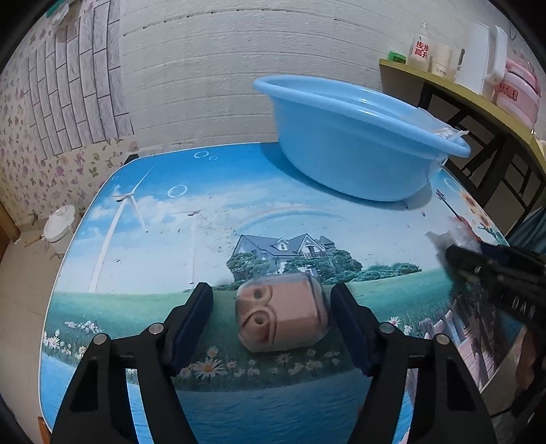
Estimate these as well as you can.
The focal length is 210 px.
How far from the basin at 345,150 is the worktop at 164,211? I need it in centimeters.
16.7 centimeters.

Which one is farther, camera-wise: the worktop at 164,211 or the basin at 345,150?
The worktop.

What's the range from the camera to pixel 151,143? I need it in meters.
0.658 meters.

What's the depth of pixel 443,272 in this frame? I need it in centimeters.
14.1 centimeters.

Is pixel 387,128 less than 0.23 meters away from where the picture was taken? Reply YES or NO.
YES.

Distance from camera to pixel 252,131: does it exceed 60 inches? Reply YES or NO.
NO.

